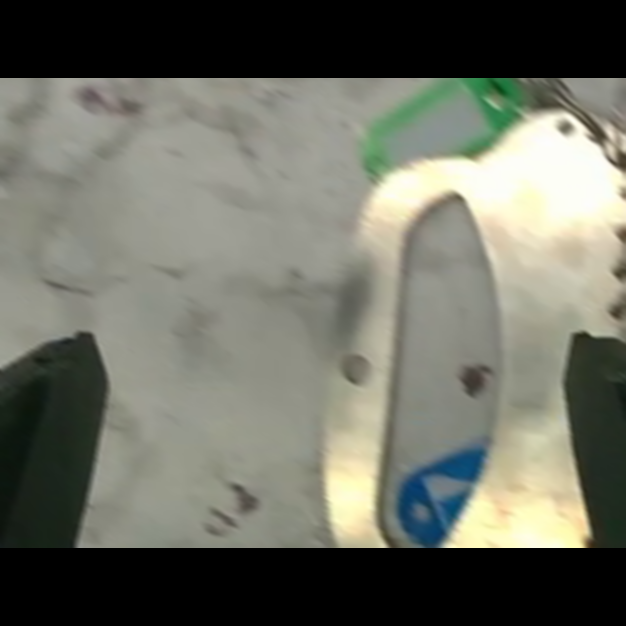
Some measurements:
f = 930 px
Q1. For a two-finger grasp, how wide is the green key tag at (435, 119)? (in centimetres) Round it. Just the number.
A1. 2

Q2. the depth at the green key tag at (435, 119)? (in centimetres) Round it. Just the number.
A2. 26

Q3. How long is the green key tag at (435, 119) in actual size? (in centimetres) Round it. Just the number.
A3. 5

